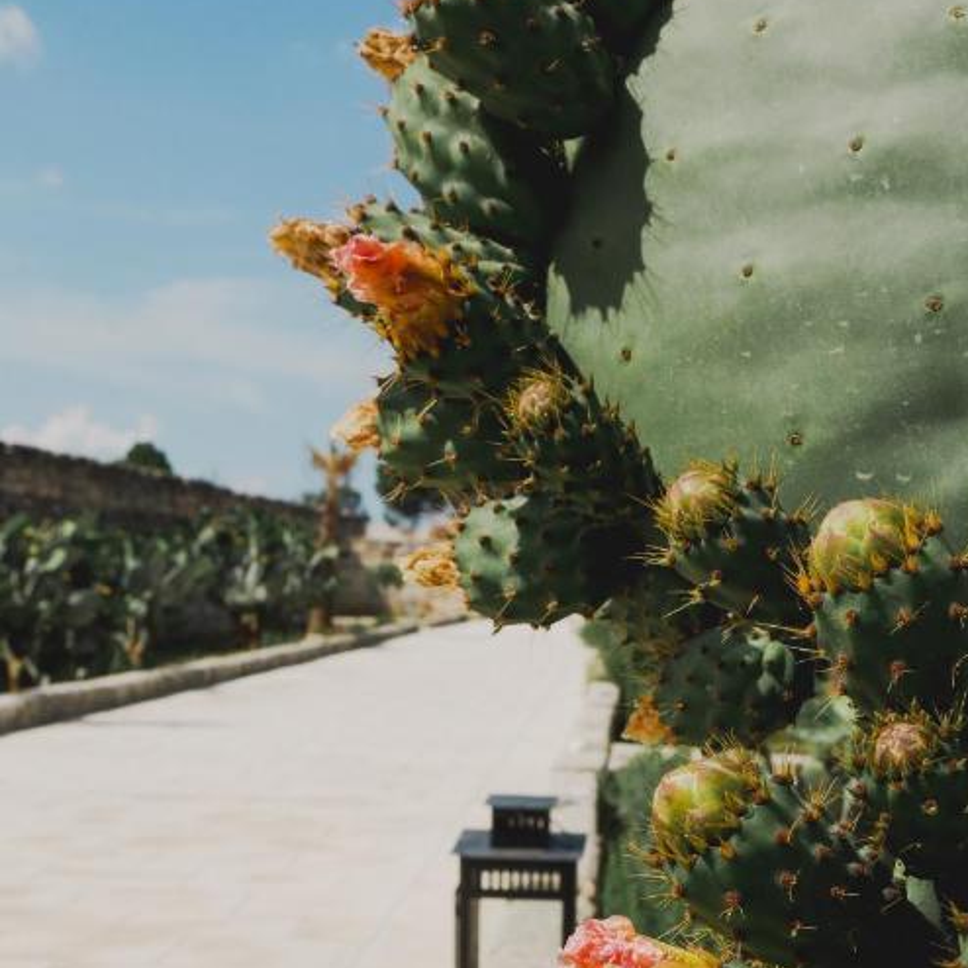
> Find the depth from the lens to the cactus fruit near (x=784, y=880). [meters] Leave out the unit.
0.67
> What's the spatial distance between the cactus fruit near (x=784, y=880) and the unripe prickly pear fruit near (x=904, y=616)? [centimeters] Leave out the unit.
8
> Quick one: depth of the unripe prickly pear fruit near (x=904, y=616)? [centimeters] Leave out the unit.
66
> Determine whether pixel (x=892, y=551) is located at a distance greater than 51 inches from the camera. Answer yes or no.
No.
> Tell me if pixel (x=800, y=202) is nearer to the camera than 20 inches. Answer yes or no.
No.
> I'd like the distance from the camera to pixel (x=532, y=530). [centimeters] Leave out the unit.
73
